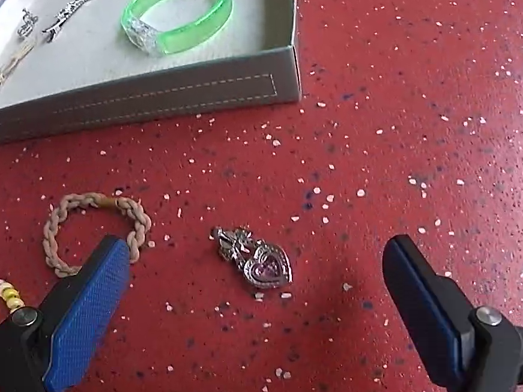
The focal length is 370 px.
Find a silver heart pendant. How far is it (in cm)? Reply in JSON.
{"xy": [259, 259], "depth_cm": 13.7}
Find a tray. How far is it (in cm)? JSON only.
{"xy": [169, 99], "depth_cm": 17.8}
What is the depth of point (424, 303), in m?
0.079
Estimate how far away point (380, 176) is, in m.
0.150
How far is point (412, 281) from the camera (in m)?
0.089
